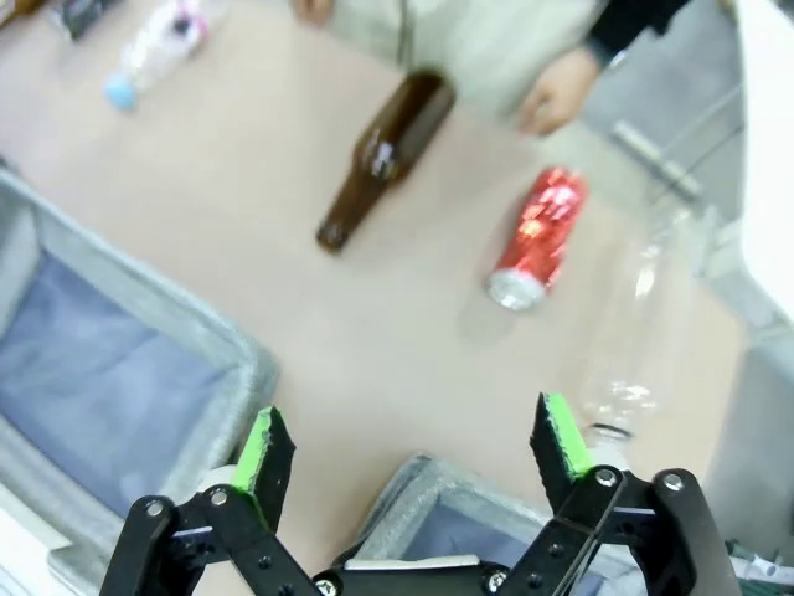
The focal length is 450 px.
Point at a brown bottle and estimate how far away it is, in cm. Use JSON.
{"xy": [392, 143], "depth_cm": 36.0}
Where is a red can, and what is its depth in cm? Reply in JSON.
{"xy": [525, 273], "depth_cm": 35.9}
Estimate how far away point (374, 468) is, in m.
0.350
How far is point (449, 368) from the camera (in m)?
0.379
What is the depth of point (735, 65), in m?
1.422
